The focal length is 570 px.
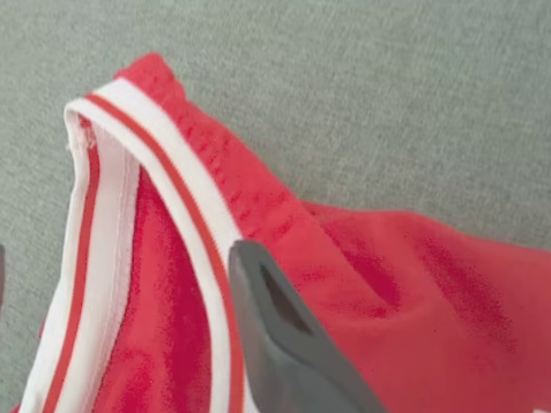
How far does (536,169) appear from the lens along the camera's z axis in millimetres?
184

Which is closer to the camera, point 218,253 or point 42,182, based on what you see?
point 218,253

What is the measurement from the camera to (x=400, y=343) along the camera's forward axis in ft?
0.458

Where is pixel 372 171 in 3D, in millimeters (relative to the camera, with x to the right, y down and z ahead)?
(30, -11, 194)

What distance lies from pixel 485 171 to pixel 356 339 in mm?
77

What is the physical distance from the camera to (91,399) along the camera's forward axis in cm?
16.2

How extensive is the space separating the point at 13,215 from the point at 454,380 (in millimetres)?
179

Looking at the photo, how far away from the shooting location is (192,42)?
9.02 inches

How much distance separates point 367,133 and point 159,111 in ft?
0.243

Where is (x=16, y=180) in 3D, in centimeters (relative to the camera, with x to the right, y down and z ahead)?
(-11.3, -1.1, 23.4)

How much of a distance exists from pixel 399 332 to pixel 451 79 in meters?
0.095

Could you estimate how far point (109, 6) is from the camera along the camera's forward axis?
0.249 m

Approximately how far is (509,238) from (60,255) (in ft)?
0.504

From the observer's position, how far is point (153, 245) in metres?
0.174

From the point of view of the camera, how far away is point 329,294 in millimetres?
146

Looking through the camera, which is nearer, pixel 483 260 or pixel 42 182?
pixel 483 260

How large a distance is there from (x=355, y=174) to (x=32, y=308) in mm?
133

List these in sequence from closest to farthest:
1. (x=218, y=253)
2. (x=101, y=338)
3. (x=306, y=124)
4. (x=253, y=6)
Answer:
(x=218, y=253) → (x=101, y=338) → (x=306, y=124) → (x=253, y=6)

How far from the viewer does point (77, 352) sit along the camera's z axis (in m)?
0.161

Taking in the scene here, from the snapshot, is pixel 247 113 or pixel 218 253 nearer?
pixel 218 253

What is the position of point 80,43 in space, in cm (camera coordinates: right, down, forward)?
(-8.8, -7.5, 24.7)

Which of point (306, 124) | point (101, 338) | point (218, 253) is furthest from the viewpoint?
point (306, 124)

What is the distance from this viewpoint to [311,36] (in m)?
0.216
